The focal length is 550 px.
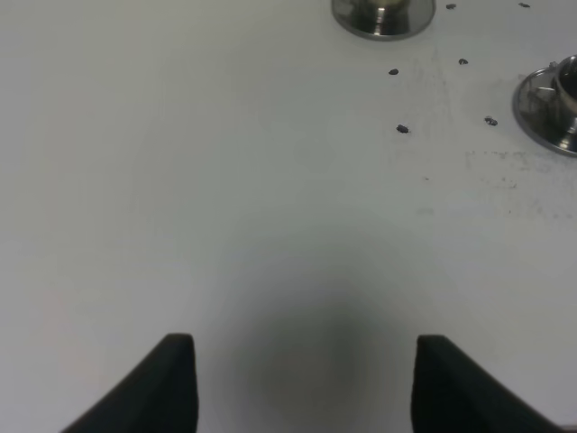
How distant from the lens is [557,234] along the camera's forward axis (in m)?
0.375

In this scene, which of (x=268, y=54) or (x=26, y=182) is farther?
(x=268, y=54)

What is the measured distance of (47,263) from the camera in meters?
0.347

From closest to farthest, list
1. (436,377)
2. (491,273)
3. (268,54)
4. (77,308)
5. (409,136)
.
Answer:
(436,377) < (77,308) < (491,273) < (409,136) < (268,54)

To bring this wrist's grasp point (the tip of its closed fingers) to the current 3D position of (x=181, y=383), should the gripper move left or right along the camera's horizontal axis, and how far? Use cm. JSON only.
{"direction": "left", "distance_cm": 2.3}

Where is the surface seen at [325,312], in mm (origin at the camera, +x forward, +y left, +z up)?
(338, -20, -57)

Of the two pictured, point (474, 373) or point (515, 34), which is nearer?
point (474, 373)

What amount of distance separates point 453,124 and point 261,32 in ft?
0.587

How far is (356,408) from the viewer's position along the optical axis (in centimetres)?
30.9

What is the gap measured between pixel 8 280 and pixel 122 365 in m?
0.093

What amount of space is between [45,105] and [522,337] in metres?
0.370

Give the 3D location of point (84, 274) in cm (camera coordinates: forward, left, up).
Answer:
(34.4, 13.1, -3.4)

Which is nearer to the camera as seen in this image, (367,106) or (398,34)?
(367,106)

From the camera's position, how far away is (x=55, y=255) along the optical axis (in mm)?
350

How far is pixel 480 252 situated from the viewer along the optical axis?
0.365 metres

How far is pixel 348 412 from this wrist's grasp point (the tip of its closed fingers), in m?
0.202

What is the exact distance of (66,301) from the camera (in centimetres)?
33.5

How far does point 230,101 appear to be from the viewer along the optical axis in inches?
16.77

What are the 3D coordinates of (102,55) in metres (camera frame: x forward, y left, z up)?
(0.445, 0.154, 0.133)

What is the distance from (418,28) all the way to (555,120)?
5.57 inches

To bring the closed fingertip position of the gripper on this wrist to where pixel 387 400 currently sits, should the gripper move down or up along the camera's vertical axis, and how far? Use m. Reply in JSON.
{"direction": "down", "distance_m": 0.072}

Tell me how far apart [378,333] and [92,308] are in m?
0.174

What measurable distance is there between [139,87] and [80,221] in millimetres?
124

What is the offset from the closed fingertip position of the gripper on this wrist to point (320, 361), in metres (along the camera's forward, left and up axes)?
(0.198, -0.012, -0.053)

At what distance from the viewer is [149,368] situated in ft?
0.337

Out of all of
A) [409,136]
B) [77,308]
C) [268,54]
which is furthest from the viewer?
[268,54]

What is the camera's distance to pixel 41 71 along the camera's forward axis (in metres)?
0.433
